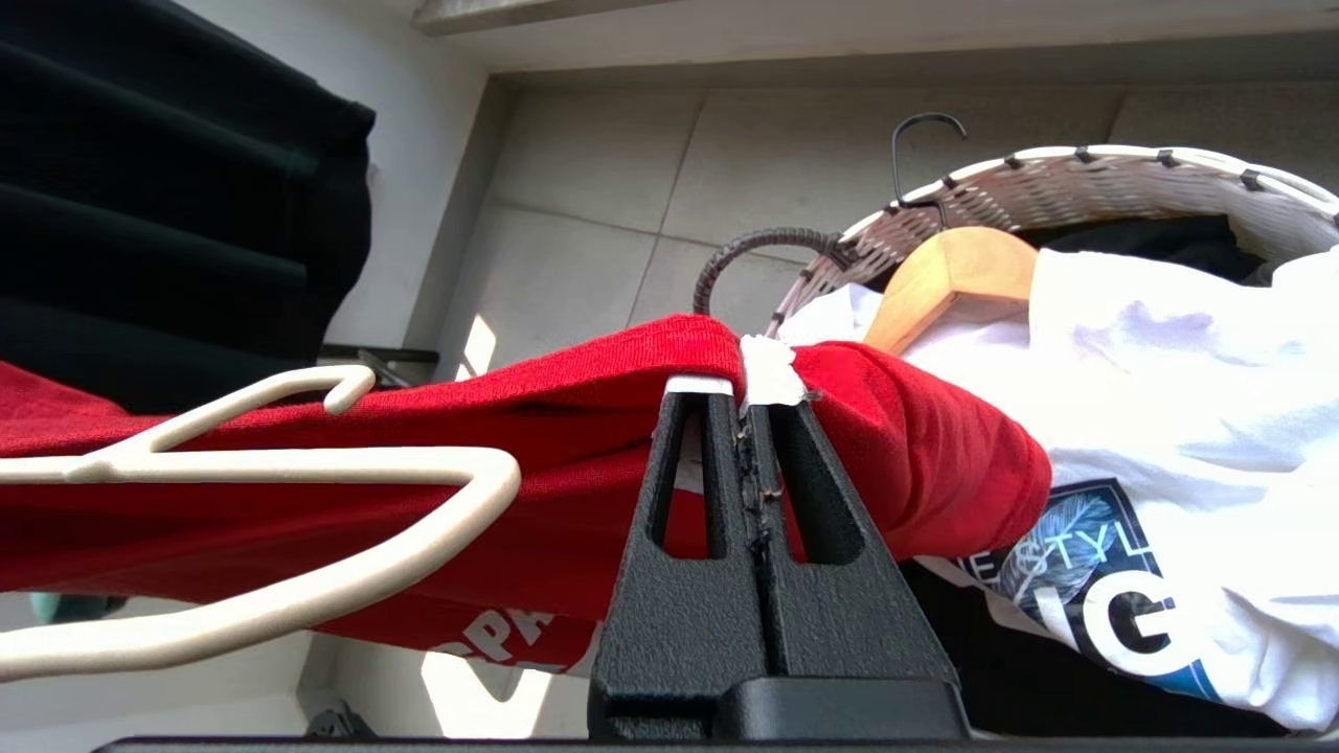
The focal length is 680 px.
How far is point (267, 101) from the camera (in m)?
0.559
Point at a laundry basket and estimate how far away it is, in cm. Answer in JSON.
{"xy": [1052, 186], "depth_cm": 41.5}
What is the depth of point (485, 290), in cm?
149.4
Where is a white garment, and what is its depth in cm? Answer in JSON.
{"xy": [1164, 369], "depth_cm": 33.2}
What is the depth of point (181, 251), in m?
0.543
